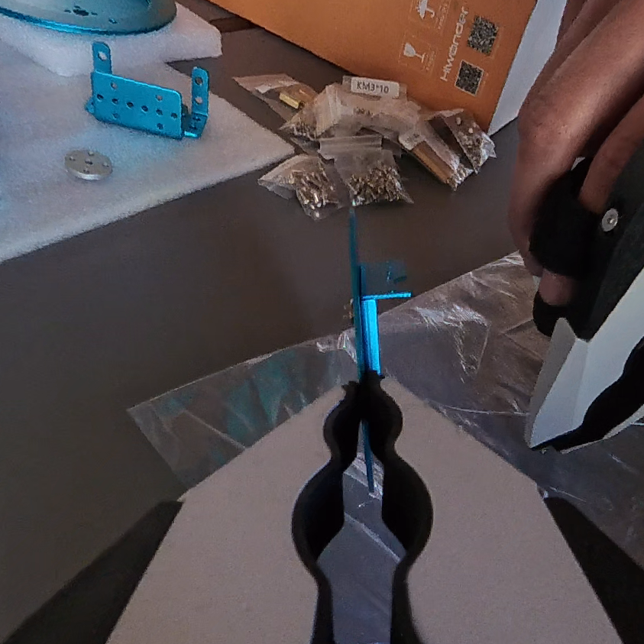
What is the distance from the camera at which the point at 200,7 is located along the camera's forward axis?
0.51 metres

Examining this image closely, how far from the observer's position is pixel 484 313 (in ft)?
0.97

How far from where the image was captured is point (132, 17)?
41.1cm

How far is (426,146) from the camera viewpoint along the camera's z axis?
1.272ft

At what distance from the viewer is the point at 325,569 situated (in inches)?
7.16

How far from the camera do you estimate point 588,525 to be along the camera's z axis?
84mm

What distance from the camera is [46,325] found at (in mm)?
242

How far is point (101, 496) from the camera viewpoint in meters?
0.19

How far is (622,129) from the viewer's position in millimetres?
176
